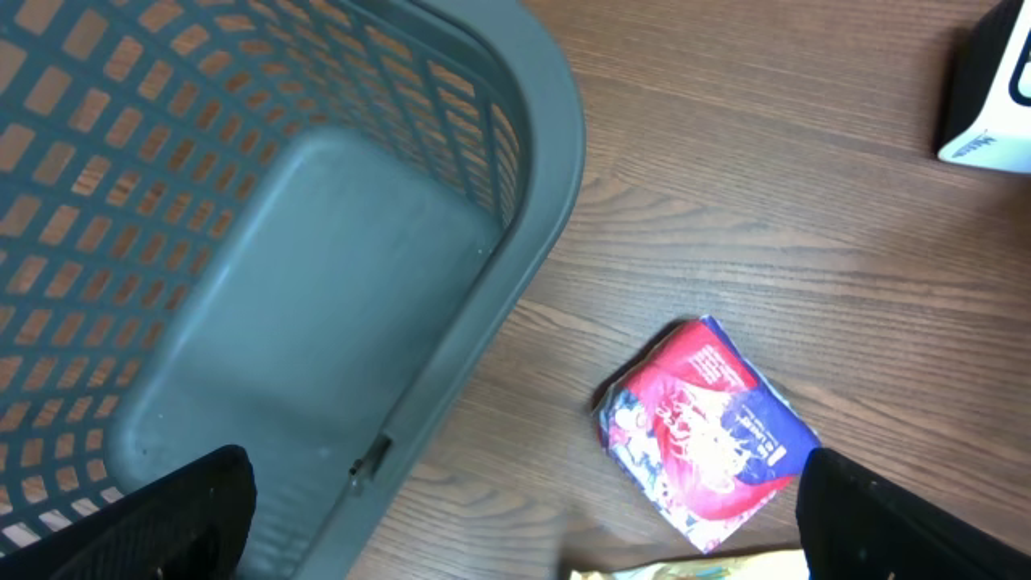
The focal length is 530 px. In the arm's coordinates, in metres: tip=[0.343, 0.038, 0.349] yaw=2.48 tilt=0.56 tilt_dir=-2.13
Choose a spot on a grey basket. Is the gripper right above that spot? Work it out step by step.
Grey basket: at (292, 163)
Where the gripper would land: (542, 374)
Error right in the image ≈ -0.220 m
Error up in the image ≈ 0.181 m
Image right, in the arm's axes = (cos(yaw), sin(yaw)) = (cos(2.48), sin(2.48)) = (-0.789, 0.614)
Image up, in the arm's axes = (-sin(yaw), cos(yaw)) = (-0.614, -0.789)
Move = error right × image right + error up × image up = -0.220 × (-0.789, 0.614) + 0.181 × (-0.614, -0.789) = (0.062, -0.278) m
Goal = tip + move = (0.343, 0.038) + (0.062, -0.278) = (0.405, -0.240) m
Length of the move = √(0.062² + (-0.278)²) = 0.285 m
Lined up (within 0.02 m)? 0.285 ≥ 0.02, so no
